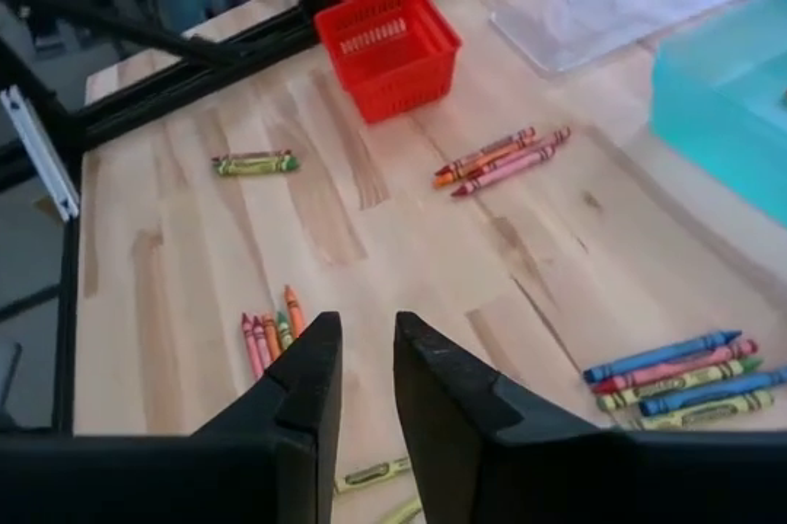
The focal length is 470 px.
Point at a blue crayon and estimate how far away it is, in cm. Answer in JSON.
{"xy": [714, 339], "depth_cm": 27.7}
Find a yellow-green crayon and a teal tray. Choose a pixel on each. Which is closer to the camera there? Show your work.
Yellow-green crayon: at (733, 368), depth ≈ 26.6 cm
Teal tray: at (727, 66), depth ≈ 37.5 cm
Compare the depths: 26.6 < 37.5
Closer to the camera: yellow-green crayon
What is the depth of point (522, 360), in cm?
30.8
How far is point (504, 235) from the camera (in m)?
0.363
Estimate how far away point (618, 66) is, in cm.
42.3
